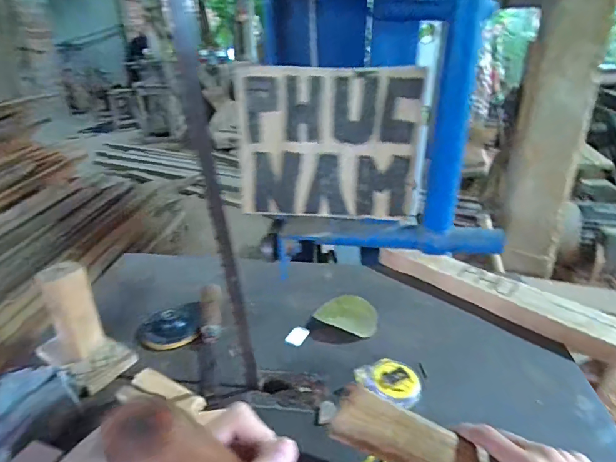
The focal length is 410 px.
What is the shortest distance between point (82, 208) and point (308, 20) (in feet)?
4.47

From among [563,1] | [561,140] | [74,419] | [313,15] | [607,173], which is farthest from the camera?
[607,173]

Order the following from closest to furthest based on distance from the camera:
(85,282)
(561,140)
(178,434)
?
(178,434) < (85,282) < (561,140)

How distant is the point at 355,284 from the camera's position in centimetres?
72.6

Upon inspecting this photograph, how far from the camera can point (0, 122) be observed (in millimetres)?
1622

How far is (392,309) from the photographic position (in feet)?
2.18

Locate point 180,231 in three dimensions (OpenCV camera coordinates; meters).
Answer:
(-0.722, 0.005, 2.302)

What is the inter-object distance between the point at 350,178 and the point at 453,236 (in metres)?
0.12

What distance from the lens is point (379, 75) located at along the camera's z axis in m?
0.37

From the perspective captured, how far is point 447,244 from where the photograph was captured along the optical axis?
0.41 m

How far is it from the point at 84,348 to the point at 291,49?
2.191 ft

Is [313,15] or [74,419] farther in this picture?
[313,15]

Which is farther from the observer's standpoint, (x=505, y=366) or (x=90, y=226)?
(x=90, y=226)

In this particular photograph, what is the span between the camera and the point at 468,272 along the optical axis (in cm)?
70.8

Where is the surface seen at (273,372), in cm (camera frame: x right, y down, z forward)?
(-4.8, 19.4, 55.7)

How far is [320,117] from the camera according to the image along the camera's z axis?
394mm

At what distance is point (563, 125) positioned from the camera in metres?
1.05

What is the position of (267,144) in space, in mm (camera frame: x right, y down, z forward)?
(-41, -87, 408)

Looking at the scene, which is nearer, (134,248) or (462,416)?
(462,416)

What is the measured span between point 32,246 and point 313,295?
1.28 meters

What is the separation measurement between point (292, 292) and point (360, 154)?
37.3 cm

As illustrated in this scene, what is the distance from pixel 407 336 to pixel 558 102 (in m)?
0.81

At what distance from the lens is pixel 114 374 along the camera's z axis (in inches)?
21.59
